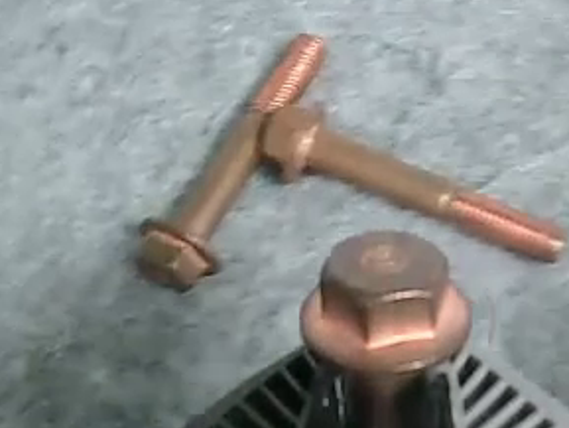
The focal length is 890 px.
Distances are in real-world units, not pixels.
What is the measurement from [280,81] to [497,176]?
0.197 ft

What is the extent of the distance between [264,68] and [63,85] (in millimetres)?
52

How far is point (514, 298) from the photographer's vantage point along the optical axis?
0.20 meters

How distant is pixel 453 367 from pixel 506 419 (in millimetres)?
13

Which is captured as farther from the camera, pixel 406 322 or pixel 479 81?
pixel 479 81

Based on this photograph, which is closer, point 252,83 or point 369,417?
point 369,417

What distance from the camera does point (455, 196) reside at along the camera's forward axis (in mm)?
209

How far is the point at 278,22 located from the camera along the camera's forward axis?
247mm

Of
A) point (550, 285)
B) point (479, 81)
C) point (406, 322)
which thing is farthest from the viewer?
point (479, 81)

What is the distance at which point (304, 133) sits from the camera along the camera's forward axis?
0.21 m

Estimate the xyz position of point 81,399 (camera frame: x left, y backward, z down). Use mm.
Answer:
(44, -201, 40)

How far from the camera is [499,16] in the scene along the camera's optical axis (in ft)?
0.79

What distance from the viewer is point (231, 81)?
9.39 inches

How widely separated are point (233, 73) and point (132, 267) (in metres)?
0.06

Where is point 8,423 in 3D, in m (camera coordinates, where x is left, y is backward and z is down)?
(0.059, -0.200, 0.045)

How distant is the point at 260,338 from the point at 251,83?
7.1 cm

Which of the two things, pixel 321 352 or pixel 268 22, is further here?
pixel 268 22

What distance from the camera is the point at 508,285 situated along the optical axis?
0.669 ft

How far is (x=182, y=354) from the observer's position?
0.20 metres

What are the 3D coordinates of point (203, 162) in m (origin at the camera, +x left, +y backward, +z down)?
(0.020, -0.227, -0.013)

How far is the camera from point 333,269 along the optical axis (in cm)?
11.9

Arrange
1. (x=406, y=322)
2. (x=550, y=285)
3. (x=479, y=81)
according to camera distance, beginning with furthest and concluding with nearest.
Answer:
(x=479, y=81) > (x=550, y=285) > (x=406, y=322)

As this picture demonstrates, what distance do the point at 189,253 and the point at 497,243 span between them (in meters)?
0.07
